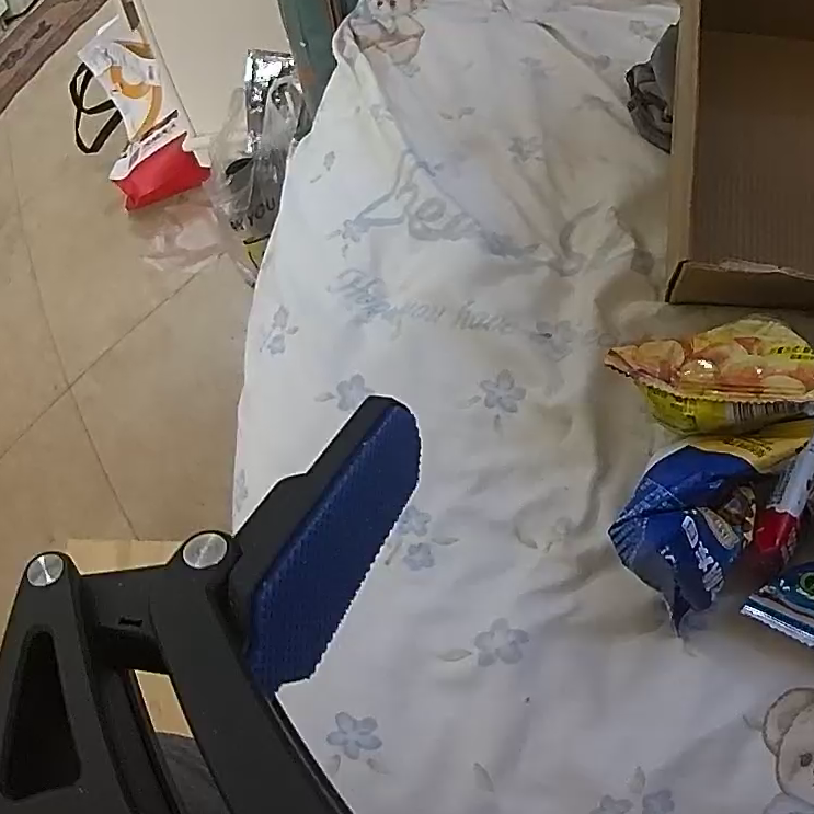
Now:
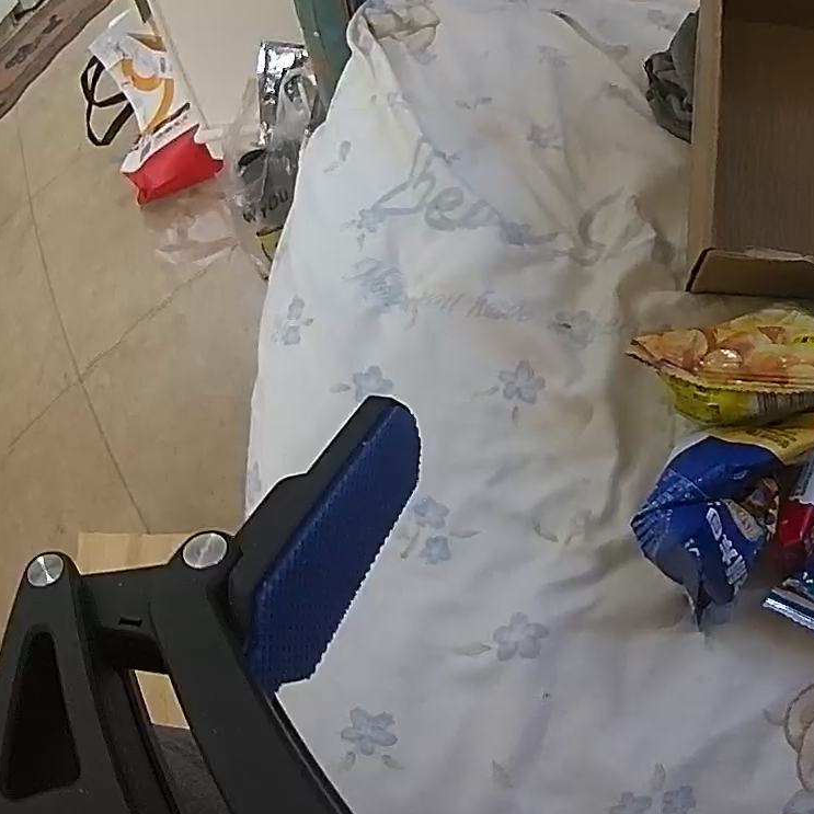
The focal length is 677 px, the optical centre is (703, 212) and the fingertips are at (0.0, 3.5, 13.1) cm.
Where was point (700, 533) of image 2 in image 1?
[676, 540]
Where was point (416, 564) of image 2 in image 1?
[400, 571]
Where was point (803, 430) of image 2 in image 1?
[779, 439]
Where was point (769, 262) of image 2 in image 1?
[745, 273]
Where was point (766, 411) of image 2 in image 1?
[742, 420]
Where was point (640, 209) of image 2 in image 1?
[620, 220]
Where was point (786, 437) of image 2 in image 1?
[762, 446]
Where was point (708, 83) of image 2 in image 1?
[686, 95]
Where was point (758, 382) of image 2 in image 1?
[734, 393]
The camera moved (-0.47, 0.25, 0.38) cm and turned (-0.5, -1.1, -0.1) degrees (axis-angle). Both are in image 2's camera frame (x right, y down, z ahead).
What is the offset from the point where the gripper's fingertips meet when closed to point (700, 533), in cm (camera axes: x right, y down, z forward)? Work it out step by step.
In image 1: (676, 540)
Lens distortion: too large to triangulate
Depth by eye: about 22.1 cm
Right of the camera: about -0.1 cm
Down from the camera: about 11.4 cm
Offset = (right, down, depth) - fingertips = (-0.1, 11.4, 22.1) - (0.0, 3.5, 13.1) = (-0.1, 7.9, 9.0) cm
If I closed now, would that point be between the fingertips? no
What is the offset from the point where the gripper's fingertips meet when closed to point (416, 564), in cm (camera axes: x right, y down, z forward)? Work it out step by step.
In image 1: (400, 571)
Lens distortion: too large to triangulate
Depth by eye: about 23.9 cm
Right of the camera: about -12.1 cm
Down from the camera: about 14.9 cm
Offset = (right, down, depth) - fingertips = (-12.1, 14.9, 23.9) - (0.0, 3.5, 13.1) = (-12.1, 11.4, 10.8) cm
If I closed now, would that point be between the fingertips? no
